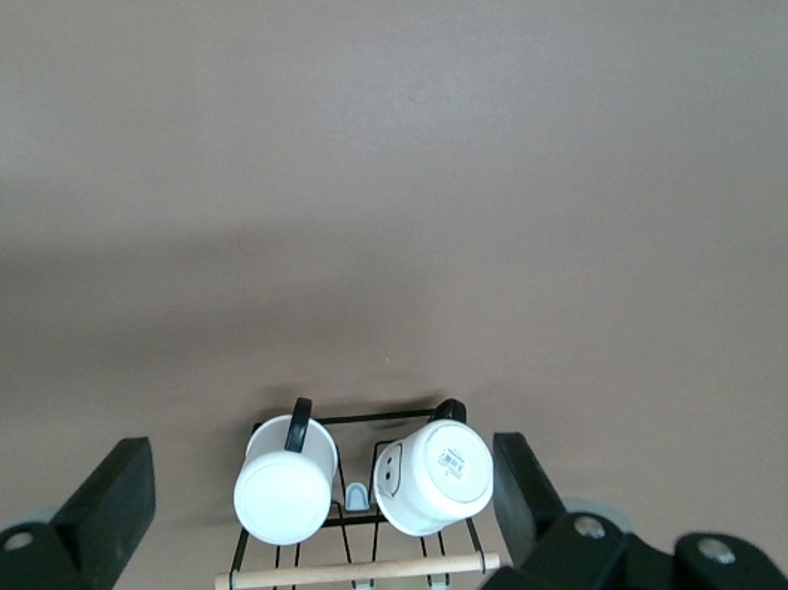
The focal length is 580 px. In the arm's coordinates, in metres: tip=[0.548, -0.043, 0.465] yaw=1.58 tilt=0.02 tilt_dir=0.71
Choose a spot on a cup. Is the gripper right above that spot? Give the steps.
Cup: pixel (285, 481)
Where the gripper would land: (343, 233)
Gap right in the picture ~ -0.054 m
Gap up in the picture ~ -0.208 m
Picture right, in the arm's axes = (cos(yaw), sin(yaw)) = (cos(1.58), sin(1.58)) = (-0.009, 1.000)
Picture up, in the arm's axes = (-sin(yaw), cos(yaw)) = (-1.000, -0.009)
Move = gap right * picture right + gap up * picture up = -0.054 * (-0.009, 1.000) + (-0.208) * (-1.000, -0.009) = (0.208, -0.052) m
Target = tip + move = (0.548, -0.043) + (0.208, -0.052) = (0.756, -0.095) m
Length of the move = sqrt(0.208**2 + (-0.052)**2) = 0.214 m
Lined up (within 0.02 m)? 0.214 >= 0.02, so no
